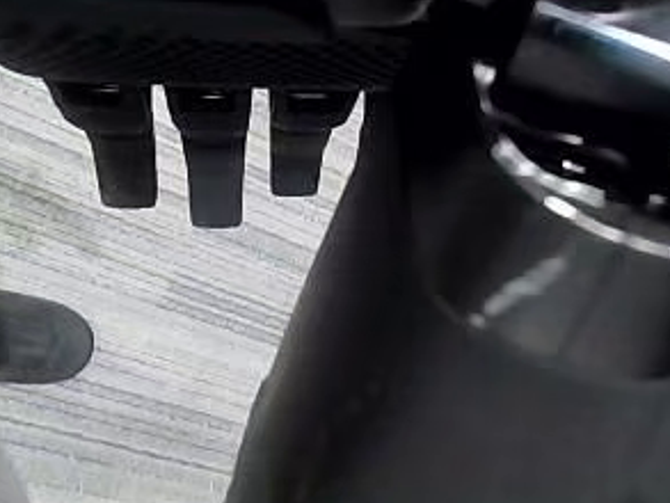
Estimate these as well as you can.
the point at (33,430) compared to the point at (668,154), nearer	the point at (668,154)
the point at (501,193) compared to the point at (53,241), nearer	the point at (501,193)
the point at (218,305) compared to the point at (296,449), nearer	the point at (296,449)
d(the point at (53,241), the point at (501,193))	579 millimeters
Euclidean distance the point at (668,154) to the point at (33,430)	613 millimeters
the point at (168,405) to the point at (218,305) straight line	103 millimeters
